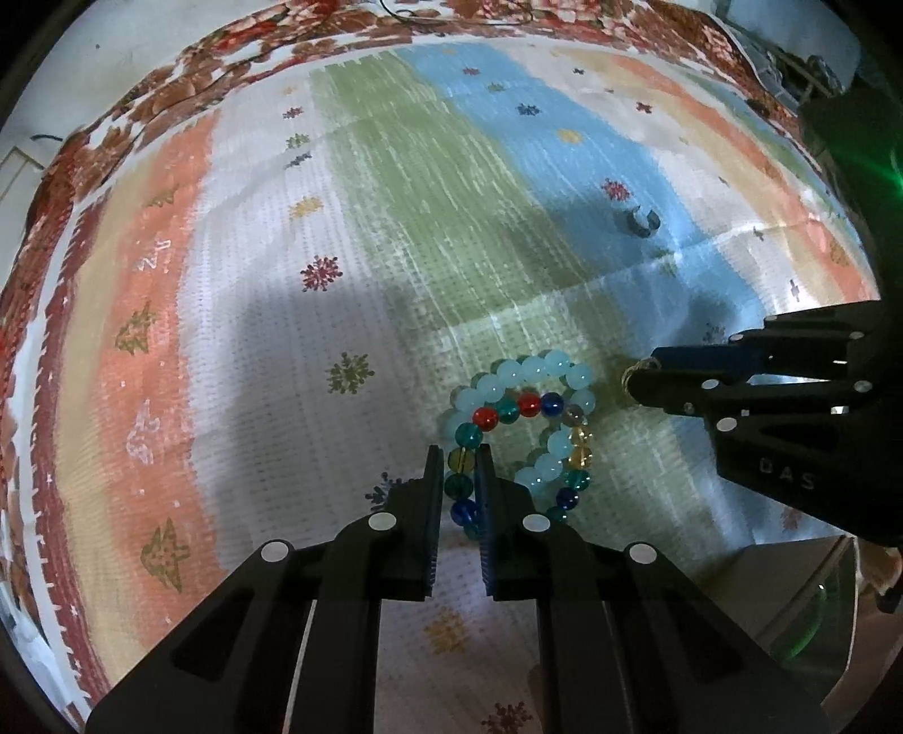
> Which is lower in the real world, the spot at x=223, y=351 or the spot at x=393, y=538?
the spot at x=223, y=351
